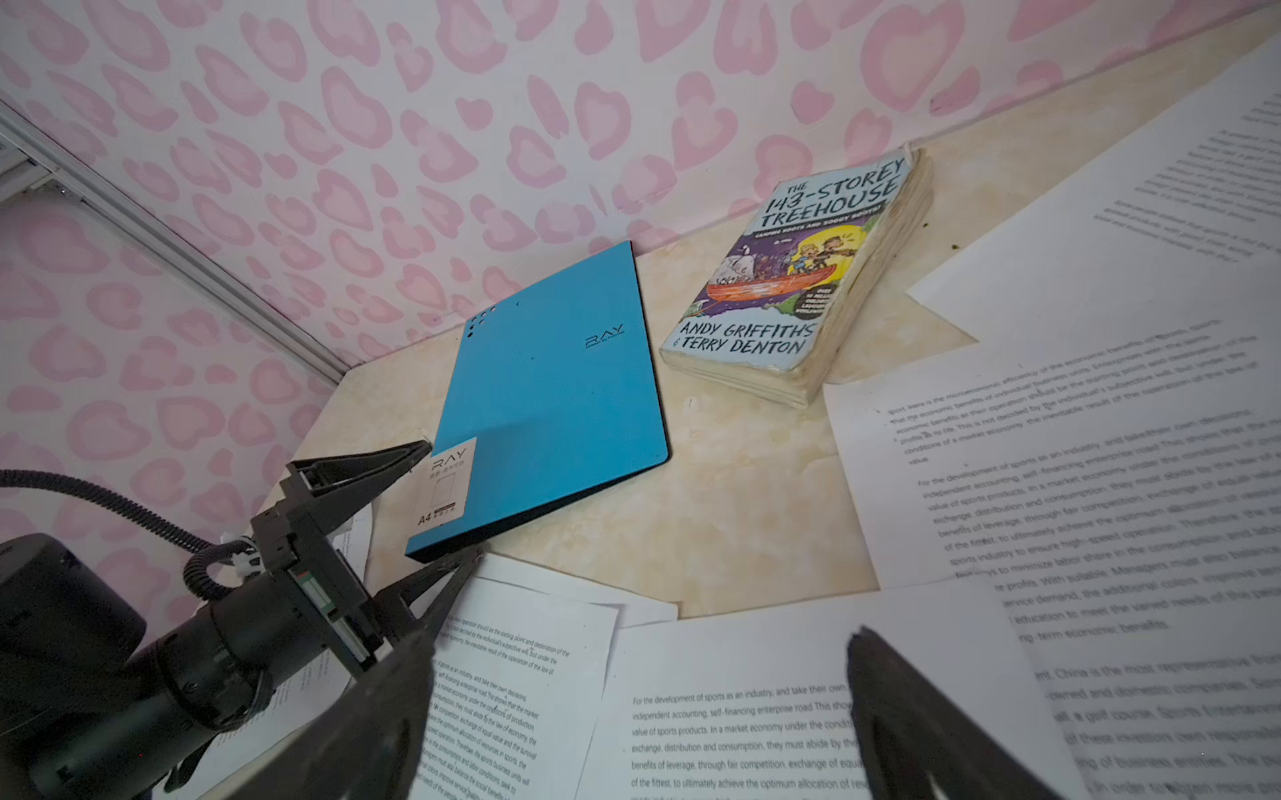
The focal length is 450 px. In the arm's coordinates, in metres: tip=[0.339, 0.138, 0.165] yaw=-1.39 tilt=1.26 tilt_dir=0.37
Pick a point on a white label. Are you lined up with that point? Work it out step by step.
White label: at (447, 479)
Going straight down, the gripper lands at: (807, 749)
Gap right in the picture ≈ -0.263 m
Gap up in the picture ≈ 0.200 m
Picture right, in the arm's axes = (cos(yaw), sin(yaw)) = (cos(-1.39), sin(-1.39)) = (0.180, -0.984)
Picture up, in the arm's axes = (-sin(yaw), cos(yaw)) = (0.984, 0.180)
Move = gap right × picture right + gap up × picture up = -0.263 × (0.180, -0.984) + 0.200 × (0.984, 0.180) = (0.149, 0.295) m
Target = tip + move = (0.339, 0.138) + (0.149, 0.295) = (0.488, 0.433) m
Distance to move = √(0.149² + 0.295²) = 0.330 m
Lined up (within 0.02 m)? 0.330 ≥ 0.02, so no
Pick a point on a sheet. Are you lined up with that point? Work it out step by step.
Sheet: at (1074, 471)
Going straight down, the gripper lands at: (807, 749)
Gap right in the picture ≈ 0.144 m
Gap up in the picture ≈ 0.089 m
Picture right, in the arm's axes = (cos(yaw), sin(yaw)) = (cos(-1.39), sin(-1.39)) = (0.180, -0.984)
Picture up, in the arm's axes = (-sin(yaw), cos(yaw)) = (0.984, 0.180)
Move = gap right × picture right + gap up × picture up = 0.144 × (0.180, -0.984) + 0.089 × (0.984, 0.180) = (0.113, -0.126) m
Target = tip + move = (0.339, 0.138) + (0.113, -0.126) = (0.452, 0.012) m
Distance to move = √(0.113² + (-0.126)²) = 0.169 m
Lined up (within 0.02 m)? 0.169 ≥ 0.02, so no
